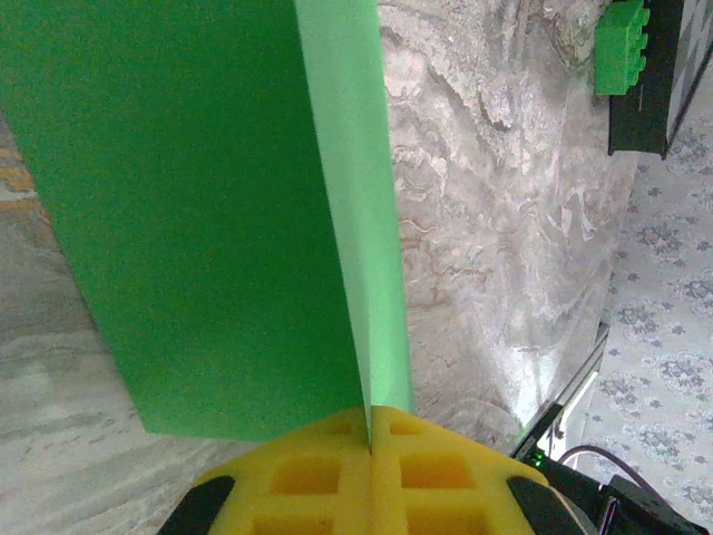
Query: Depth to the green paper sheet at pixel [179, 158], please. [centimetres]
Result: 6.8 centimeters
Query: Which side would I find the checkered board at pixel [696, 30] on relative to my fingers, left or right?
Result: right
Query: How far in front of the end effector tip, along its axis, is the checkered board at pixel [696, 30]? [centimetres]
Result: 30.2 centimeters
Query: Lateral shift needed to align the end effector with the green paper sheet at pixel [179, 158]? [centimetres]
Result: left 3.0 centimeters
Query: What vertical jog, in the tool frame, puts the fingertips in line with the checkered board at pixel [696, 30]? [centimetres]
Result: up 9.2 centimeters
Query: Does pointing the jaws straight at the green paper sheet at pixel [179, 158] require an upward or a downward shift in the gripper camera image?
Result: up
